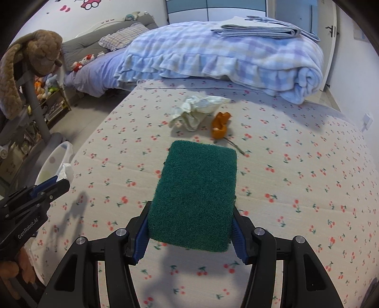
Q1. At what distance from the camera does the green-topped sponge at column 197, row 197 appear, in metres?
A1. Depth: 0.10 m.

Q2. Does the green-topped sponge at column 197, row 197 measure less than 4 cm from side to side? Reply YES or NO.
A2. NO

